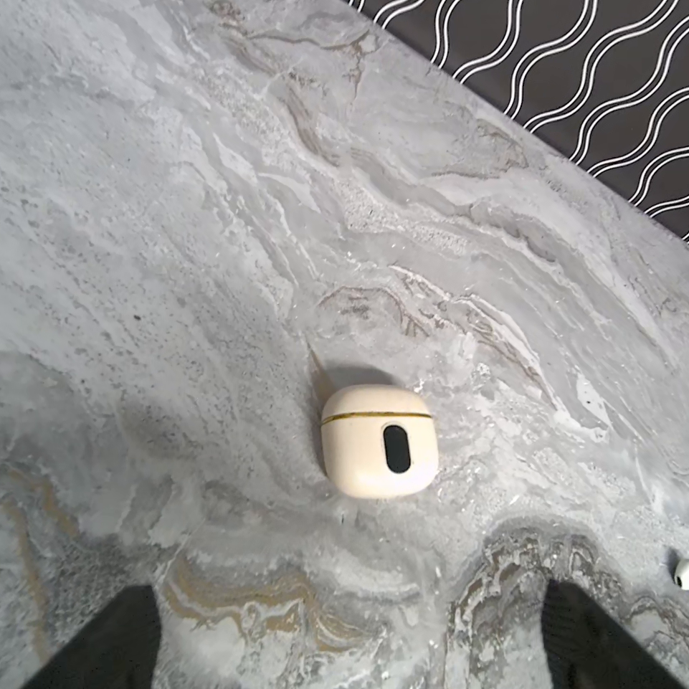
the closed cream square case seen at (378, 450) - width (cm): 5
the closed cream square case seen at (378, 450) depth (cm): 20
